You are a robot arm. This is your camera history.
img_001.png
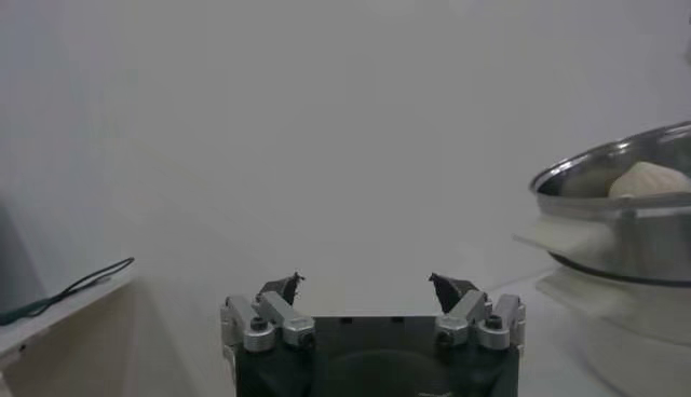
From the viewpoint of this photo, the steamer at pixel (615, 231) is 29.0 centimeters away.
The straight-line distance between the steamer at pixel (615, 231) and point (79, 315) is 87.4 centimeters.
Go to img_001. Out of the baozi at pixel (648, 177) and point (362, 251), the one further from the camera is point (362, 251).
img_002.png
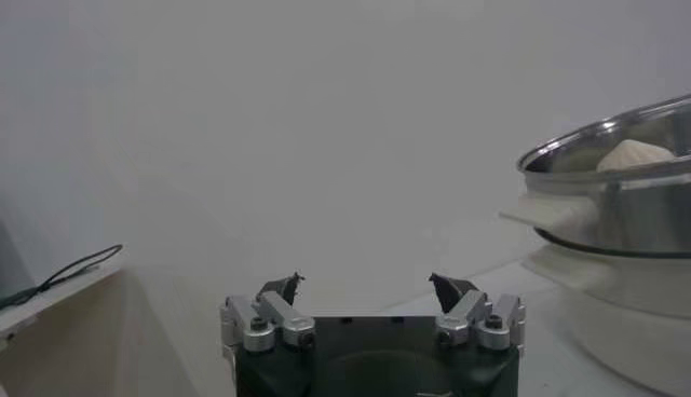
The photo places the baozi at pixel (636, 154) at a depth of 40.2 centimeters.
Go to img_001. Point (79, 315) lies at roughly 69.7 centimeters from the camera.
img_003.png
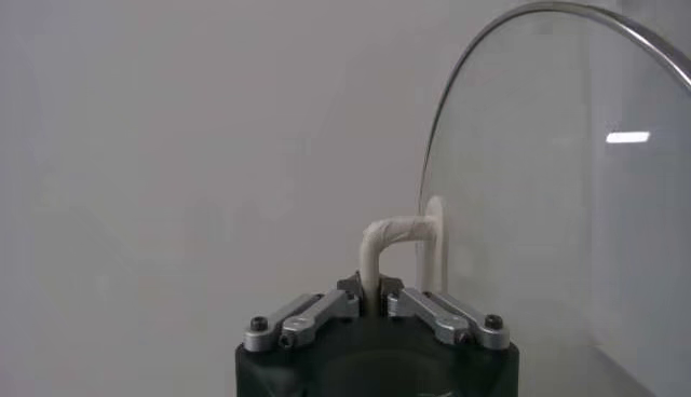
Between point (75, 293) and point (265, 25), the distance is 55.9 centimeters.
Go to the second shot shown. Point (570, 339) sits 40.4 centimeters from the camera.
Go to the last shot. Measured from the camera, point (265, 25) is 55.9 centimeters away.
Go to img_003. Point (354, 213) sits 57.1 centimeters from the camera.
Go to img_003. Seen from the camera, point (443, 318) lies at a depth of 16.2 centimeters.
